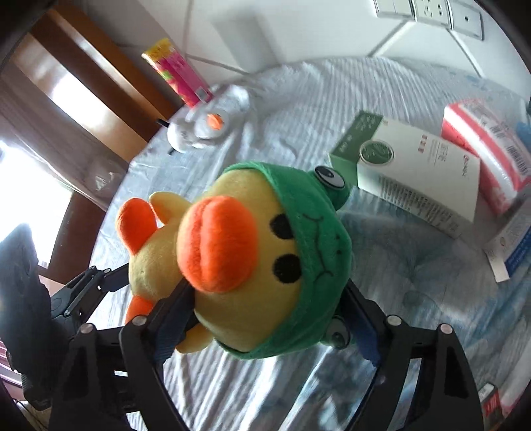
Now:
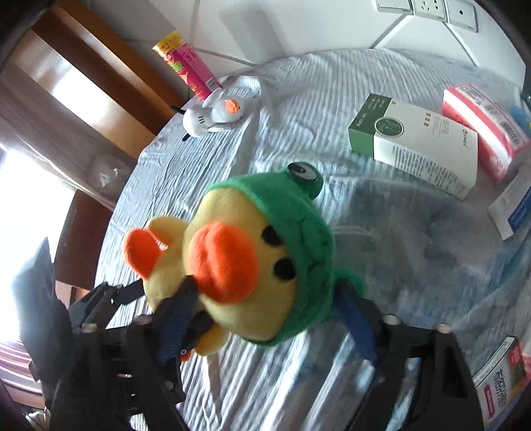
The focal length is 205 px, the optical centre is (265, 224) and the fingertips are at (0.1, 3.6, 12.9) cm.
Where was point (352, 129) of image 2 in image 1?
[333, 154]
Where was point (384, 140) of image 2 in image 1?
[369, 168]
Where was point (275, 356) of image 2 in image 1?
[242, 387]
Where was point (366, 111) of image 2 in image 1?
[352, 133]
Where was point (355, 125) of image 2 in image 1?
[337, 150]
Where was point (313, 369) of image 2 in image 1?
[277, 402]
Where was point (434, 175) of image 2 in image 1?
[425, 210]
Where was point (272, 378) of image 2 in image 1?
[239, 405]
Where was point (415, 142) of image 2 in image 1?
[405, 171]
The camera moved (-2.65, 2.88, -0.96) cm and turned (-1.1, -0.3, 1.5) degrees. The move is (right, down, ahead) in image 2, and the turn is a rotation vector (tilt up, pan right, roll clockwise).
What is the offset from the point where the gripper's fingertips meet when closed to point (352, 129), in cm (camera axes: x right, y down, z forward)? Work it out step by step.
Same point in image 1: (333, 154)
Lens distortion: too large to triangulate
Depth ≈ 17.3 cm
Right of the camera ≈ 8.6 cm
Down from the camera ≈ -9.4 cm
From the fingertips = (right, down, depth) - fingertips = (8.6, -9.4, 17.3) - (0.1, 3.6, 12.9) = (8.5, -13.0, 4.4) cm
Would the fingertips close on that exact spot? no
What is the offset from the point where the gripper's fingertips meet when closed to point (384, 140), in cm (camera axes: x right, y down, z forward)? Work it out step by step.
Same point in image 1: (369, 168)
Lens distortion: too large to triangulate
Depth ≈ 15.5 cm
Right of the camera ≈ 11.0 cm
Down from the camera ≈ -7.8 cm
From the fingertips = (right, down, depth) - fingertips = (11.0, -7.8, 15.5) - (0.1, 3.6, 12.9) = (10.9, -11.4, 2.6) cm
Would the fingertips close on that exact spot? no
